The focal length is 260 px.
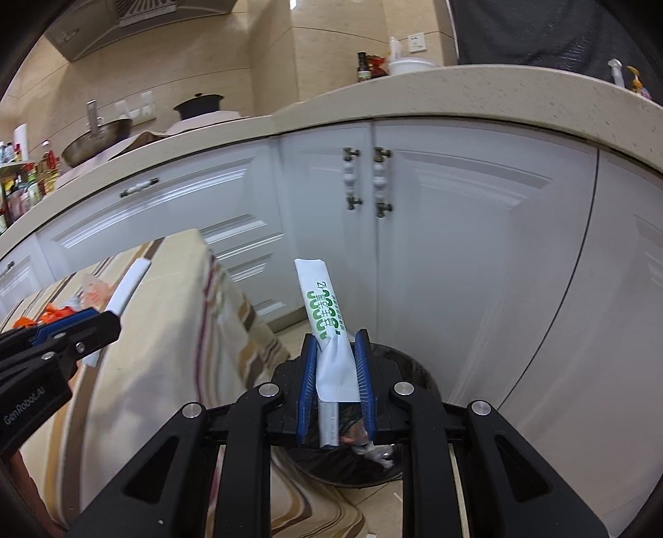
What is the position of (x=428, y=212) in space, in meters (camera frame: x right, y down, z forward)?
(0.139, -0.098, 0.352)

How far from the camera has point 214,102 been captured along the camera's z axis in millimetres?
688

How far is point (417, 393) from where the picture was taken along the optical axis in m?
0.074

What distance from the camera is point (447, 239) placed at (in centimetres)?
34.1

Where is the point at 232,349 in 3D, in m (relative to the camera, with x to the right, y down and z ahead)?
(-0.153, 0.105, 0.347)

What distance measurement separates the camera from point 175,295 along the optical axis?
0.812ft

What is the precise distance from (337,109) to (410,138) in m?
0.153

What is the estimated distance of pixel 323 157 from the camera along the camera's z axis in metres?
0.522

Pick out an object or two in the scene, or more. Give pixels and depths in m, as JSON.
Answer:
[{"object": "green-printed wrapper", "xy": [325, 315], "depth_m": 0.132}]

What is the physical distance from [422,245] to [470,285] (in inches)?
3.98

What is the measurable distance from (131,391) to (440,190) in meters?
0.411

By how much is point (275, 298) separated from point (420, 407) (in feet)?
2.855

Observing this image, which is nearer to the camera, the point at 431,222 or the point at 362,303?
the point at 431,222

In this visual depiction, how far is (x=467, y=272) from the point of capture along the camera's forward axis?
331 mm

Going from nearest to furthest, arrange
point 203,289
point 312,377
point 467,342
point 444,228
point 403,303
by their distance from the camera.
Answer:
point 312,377, point 203,289, point 444,228, point 467,342, point 403,303

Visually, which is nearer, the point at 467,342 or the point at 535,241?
the point at 535,241

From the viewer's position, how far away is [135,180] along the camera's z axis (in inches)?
18.45

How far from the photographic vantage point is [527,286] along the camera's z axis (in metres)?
0.251
